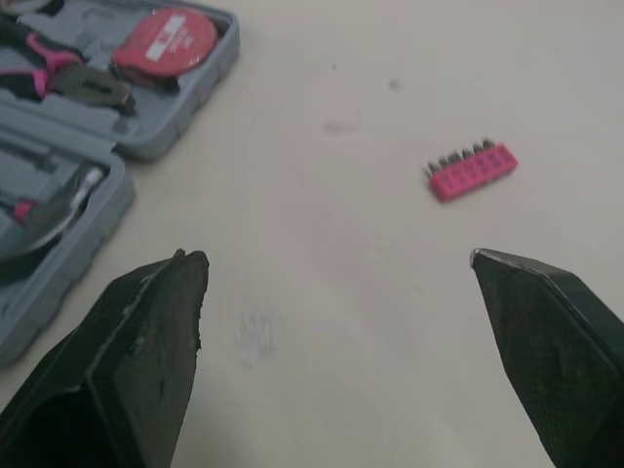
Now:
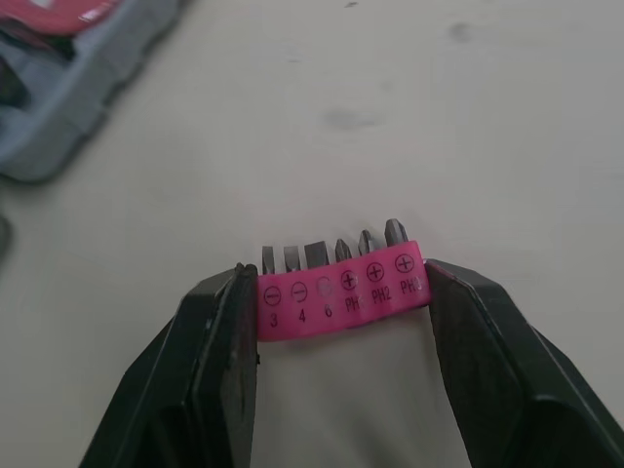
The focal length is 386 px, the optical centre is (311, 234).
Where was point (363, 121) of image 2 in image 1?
[349, 130]
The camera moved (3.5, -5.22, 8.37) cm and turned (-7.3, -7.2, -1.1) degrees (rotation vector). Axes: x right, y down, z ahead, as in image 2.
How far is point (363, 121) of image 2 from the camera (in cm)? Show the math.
In image 1: (349, 130)
Lens distortion: small
Corrected for the turn = (349, 130) rotated by (7.3, 7.2, 1.1) degrees = (404, 73)
Disparity in y = 73 - 121 = -48 px
Pixels from centre = 73 - 234 = -161 px
Depth = (focal length · move down - pixels from centre · move ahead) / disparity = (386 · (-5.22) - (-161) · 8.37) / (-48) = (-2014.92 - (-1347.57)) / (-48) = -667.35 / (-48) = 13.9 cm
